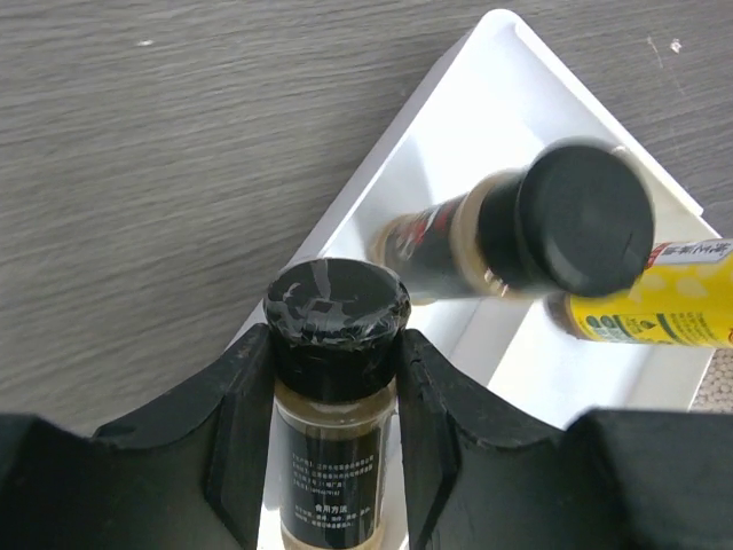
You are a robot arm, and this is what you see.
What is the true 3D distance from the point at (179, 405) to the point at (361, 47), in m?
Approximately 0.185 meters

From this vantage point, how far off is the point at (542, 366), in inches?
Approximately 9.5 inches

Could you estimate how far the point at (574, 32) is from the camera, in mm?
Approximately 263 millimeters

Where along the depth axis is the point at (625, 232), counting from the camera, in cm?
Approximately 12.6 centimeters

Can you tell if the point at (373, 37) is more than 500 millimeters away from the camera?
Nope

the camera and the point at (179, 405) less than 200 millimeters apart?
Yep

